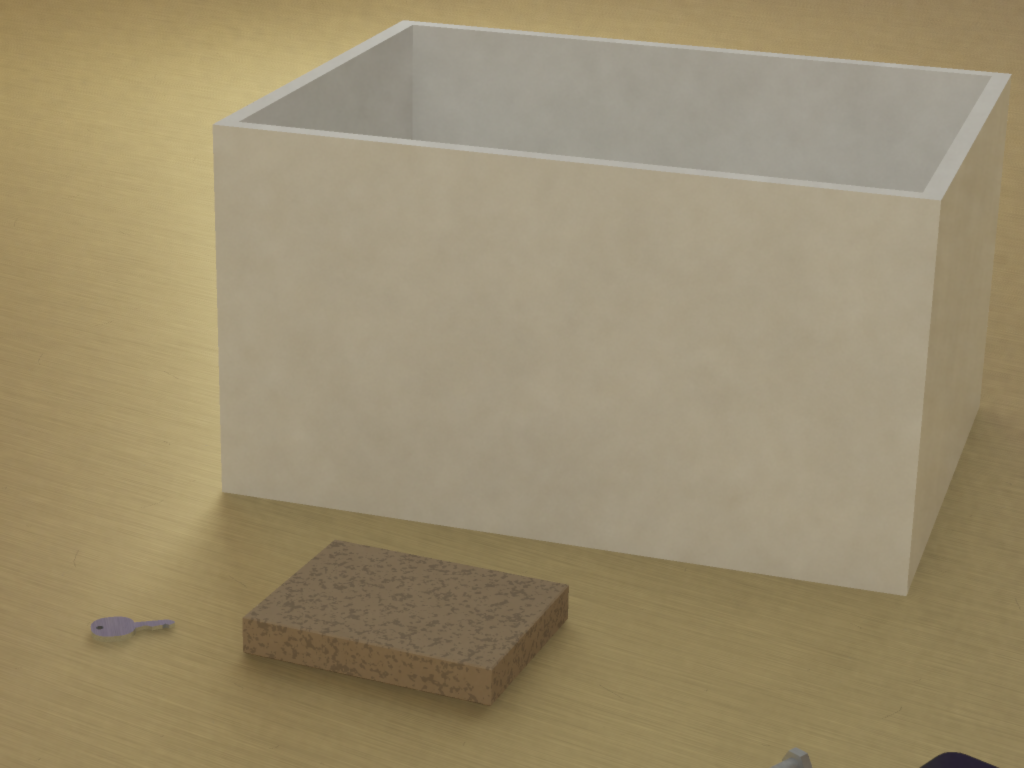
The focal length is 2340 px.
Question: What distance separates the key seen at (123, 628) from the camera? Answer in m. Just the number.
Answer: 1.19

Question: Depth of the box seen at (408, 621) from the viewer? Answer in m. Just the number.
Answer: 1.17

Question: quick q: the point at (549, 503) farther from cam than the point at (15, 344)? Yes or no?
Answer: no

Question: If you stretched a string from the key seen at (123, 628) straight to the box seen at (408, 621), how long would it be? Answer in m. Just the number.
Answer: 0.15

Question: Compute the depth of the point at (341, 181) in camera coordinates. Answer in m. Just the number.
Answer: 1.28

Question: Is the point at (153, 626) located more distant from the camera compared to the point at (185, 63)? Yes or no?
Answer: no

Question: What is the distance between the camera and the point at (388, 274)? Answer in m. Just the number.
Answer: 1.29

